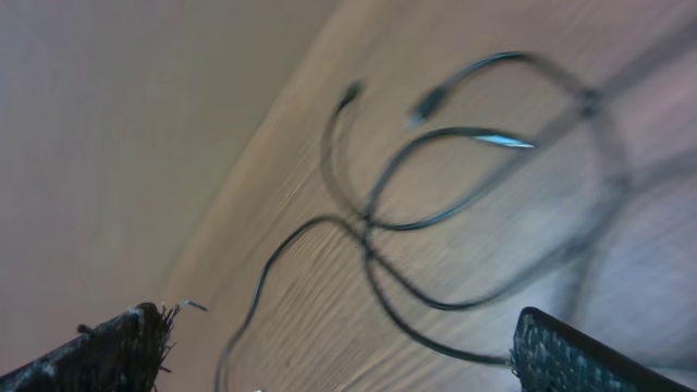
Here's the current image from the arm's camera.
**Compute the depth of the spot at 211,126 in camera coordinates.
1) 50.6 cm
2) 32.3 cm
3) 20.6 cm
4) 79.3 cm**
1)

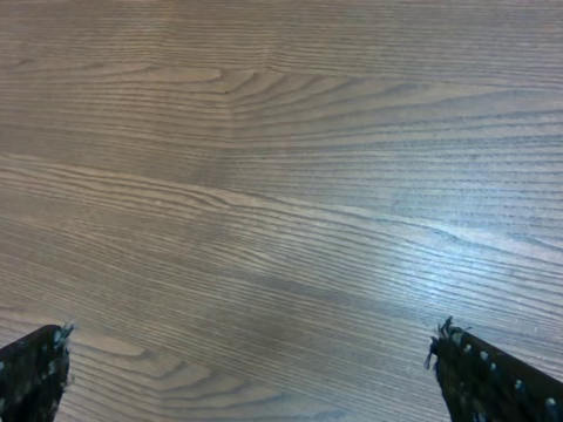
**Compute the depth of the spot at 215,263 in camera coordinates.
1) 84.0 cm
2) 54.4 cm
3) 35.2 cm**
3)

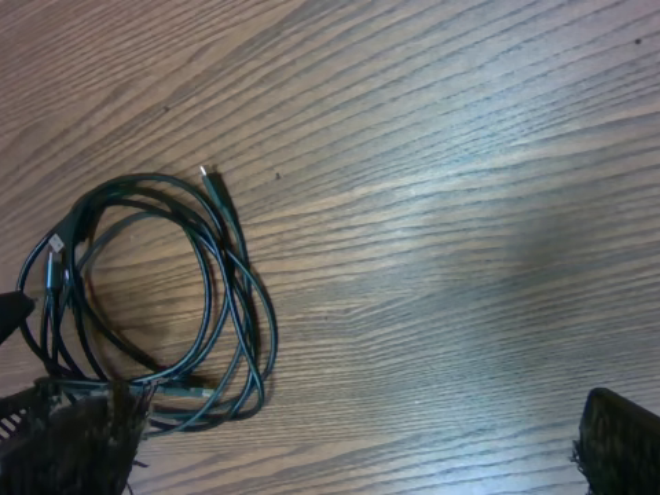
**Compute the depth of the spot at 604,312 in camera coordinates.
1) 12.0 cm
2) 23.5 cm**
2)

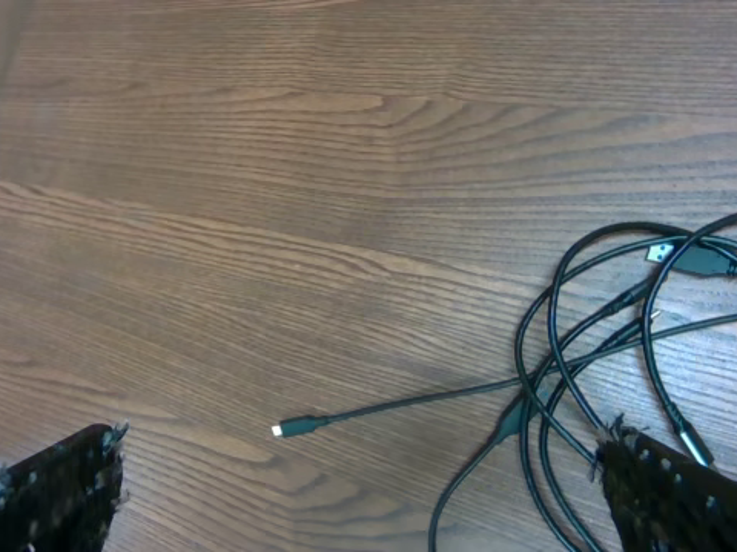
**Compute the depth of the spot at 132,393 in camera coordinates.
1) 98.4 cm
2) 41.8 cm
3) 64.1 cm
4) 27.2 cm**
2)

